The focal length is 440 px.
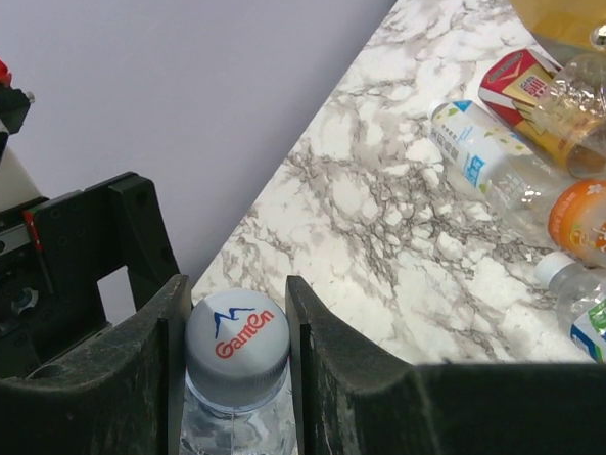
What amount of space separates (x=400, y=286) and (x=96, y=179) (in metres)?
0.51

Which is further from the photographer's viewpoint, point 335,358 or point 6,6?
point 6,6

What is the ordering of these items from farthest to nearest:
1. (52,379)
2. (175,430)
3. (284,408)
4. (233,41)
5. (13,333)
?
(233,41)
(13,333)
(284,408)
(175,430)
(52,379)

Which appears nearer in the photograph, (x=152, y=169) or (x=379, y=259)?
(x=379, y=259)

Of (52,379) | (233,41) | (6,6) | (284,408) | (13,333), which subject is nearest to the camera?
(52,379)

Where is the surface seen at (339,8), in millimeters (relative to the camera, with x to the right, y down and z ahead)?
(63, -384, 785)

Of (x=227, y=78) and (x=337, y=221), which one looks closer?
(x=337, y=221)

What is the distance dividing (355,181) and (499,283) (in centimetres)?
26.5

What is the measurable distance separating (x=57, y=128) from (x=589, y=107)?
0.67 m

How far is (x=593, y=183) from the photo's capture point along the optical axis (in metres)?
0.38

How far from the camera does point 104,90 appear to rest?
0.66m

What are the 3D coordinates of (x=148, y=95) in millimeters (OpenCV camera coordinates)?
(-249, -213, 692)

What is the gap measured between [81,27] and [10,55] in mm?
106

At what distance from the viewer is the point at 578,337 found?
1.124 ft

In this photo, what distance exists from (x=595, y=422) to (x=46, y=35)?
738 millimetres

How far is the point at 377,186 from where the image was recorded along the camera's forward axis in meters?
0.62

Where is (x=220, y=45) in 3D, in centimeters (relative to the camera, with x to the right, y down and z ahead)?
(-13.6, -29.8, 71.4)

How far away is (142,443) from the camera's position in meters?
0.08

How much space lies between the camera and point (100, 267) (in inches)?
8.66

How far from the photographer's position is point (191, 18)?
0.68m

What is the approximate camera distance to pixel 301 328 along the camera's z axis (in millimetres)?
101

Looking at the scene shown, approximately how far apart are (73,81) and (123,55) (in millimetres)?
85

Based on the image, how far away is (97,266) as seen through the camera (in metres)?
0.22
